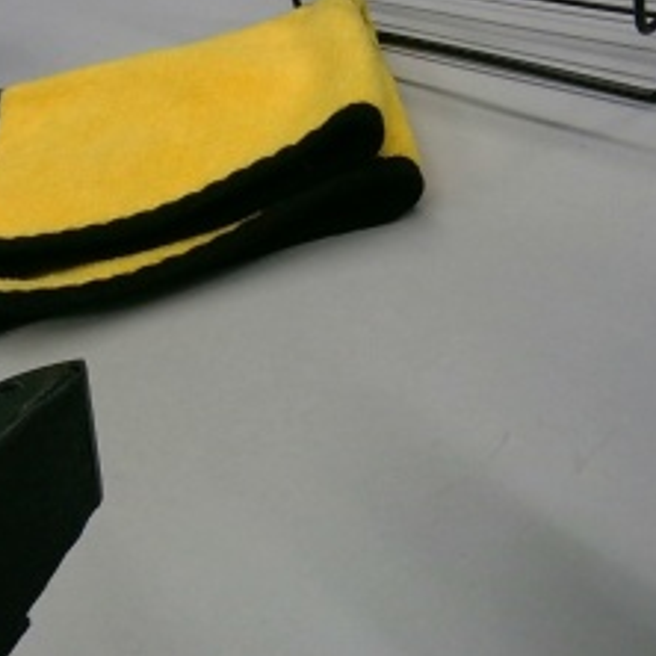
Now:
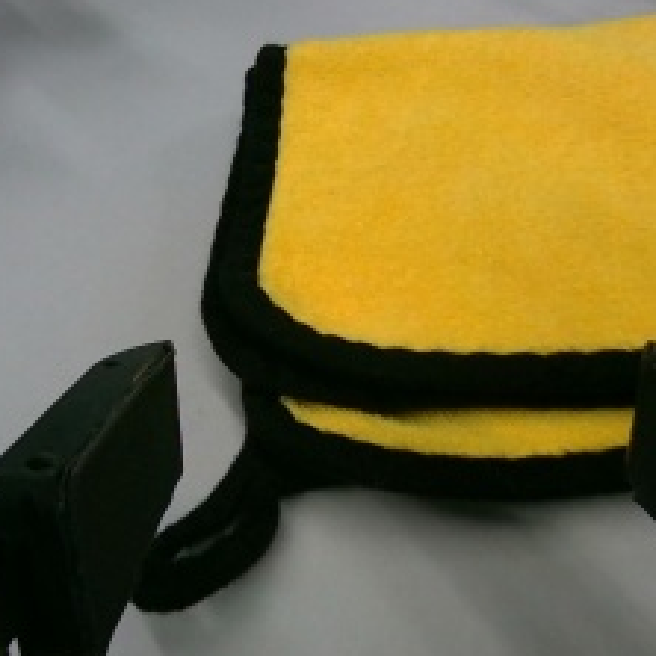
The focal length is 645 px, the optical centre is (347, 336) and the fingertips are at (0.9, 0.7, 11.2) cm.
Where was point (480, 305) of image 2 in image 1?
[79, 206]
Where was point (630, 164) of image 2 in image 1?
[192, 114]
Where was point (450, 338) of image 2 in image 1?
[55, 226]
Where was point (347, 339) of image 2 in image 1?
out of view
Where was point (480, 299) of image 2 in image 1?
[81, 203]
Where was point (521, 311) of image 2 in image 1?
[101, 204]
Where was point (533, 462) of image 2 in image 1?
[93, 284]
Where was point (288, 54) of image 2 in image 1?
[3, 93]
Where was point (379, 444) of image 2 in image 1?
[1, 290]
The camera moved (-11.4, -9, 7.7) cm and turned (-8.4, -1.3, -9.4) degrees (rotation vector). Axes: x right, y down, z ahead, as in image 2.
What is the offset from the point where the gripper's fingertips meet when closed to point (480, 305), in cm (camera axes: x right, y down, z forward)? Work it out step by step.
Match in image 1: (79, 206)
Lens distortion: small
Corrected for the turn = (79, 206) rotated by (8.4, 1.3, 9.4) degrees = (118, 63)
Shift in x = 118 - 480 = -362 px
Pixels from centre = 118 - 347 = -229 px
Depth = (focal length * move right - pixels from centre * move ahead) / shift = (645 * (-11.4) - (-229) * 7.7) / (-362) = (-7353 - (-1763.3)) / (-362) = -5589.7 / (-362) = 15.4 cm
Right of the camera = (x - centre x) * depth / focal length = (480 - 347) * 15.4 / 645 = 3.2 cm
Down from the camera = (y - centre y) * depth / focal length = (305 - 336) * 15.4 / 645 = -0.7 cm
Offset = (right, down, depth) - fingertips = (3.2, -0.7, 15.4) - (0.9, 0.7, 11.2) = (2.3, -1.4, 4.2) cm
If I closed now, would that point be between the fingertips? no
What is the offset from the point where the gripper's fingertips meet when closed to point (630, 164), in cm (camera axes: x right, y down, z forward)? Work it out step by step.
Match in image 1: (192, 114)
Lens distortion: small
Corrected for the turn = (192, 114) rotated by (8.4, 1.3, 9.4) degrees = (246, -20)
Shift in x = 246 - 630 = -384 px
Pixels from centre = 246 - 347 = -101 px
Depth = (focal length * move right - pixels from centre * move ahead) / shift = (645 * (-11.4) - (-101) * 7.7) / (-384) = (-7353 - (-777.7)) / (-384) = -6575.3 / (-384) = 17.1 cm
Right of the camera = (x - centre x) * depth / focal length = (630 - 347) * 17.1 / 645 = 7.5 cm
Down from the camera = (y - centre y) * depth / focal length = (164 - 336) * 17.1 / 645 = -4.6 cm
Offset = (right, down, depth) - fingertips = (7.5, -4.6, 17.1) - (0.9, 0.7, 11.2) = (6.6, -5.3, 5.9) cm
If I closed now, would that point be between the fingertips? no
